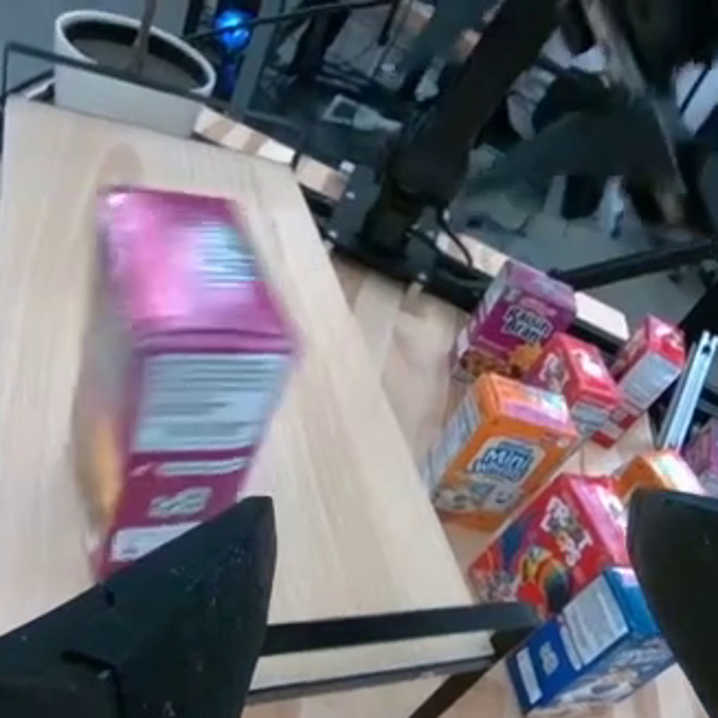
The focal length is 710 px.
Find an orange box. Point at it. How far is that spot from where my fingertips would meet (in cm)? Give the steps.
Where the fingertips would meet: pixel (450, 526), depth ≈ 11.0 cm
Orange box: pixel (506, 442), depth ≈ 50.3 cm
Ahead = object depth - fingertip depth = 50.3 - 11.0 = 39.3 cm
Right of the fingertips ≈ 7.6 cm
Down from the fingertips ≈ 1.0 cm
Distance = √(ahead² + right² + down²) = √(39.3² + 7.6² + 1.0²) = 40.0 cm
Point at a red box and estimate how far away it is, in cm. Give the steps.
Pixel: (569, 374)
Opposite edges: (544, 350), (612, 415)
Apparent size = √((612 - 544)² + (415 - 350)²) = 94 px
Actual size ≈ 7.9 cm
Depth = focal length × actual size / apparent size = 710 × 7.9 / 94 = 59.7 cm
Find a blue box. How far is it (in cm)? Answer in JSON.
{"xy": [593, 655], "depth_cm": 42.5}
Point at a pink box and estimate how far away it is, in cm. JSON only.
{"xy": [189, 339], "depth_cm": 18.5}
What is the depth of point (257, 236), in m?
0.46
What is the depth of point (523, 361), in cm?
69.6
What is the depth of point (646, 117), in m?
0.29
